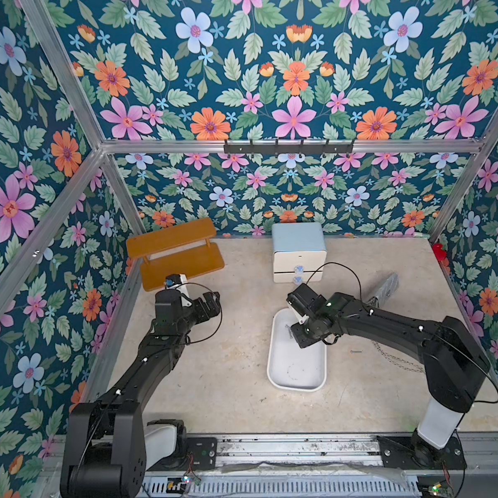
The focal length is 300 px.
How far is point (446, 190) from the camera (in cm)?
109.5
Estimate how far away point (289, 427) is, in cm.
79.6
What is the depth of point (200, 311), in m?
0.789
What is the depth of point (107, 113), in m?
0.885
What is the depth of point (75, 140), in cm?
86.1
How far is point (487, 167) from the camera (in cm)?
96.4
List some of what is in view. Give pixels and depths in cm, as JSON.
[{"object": "red strawberry toy", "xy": [440, 254], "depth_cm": 119.5}, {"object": "black hook rail", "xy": [251, 148], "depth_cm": 93.3}, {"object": "orange wooden shelf", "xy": [208, 258], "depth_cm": 116.1}]
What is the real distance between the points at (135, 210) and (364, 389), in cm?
100.9
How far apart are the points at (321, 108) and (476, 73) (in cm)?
41.2
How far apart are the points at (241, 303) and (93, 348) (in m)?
0.482
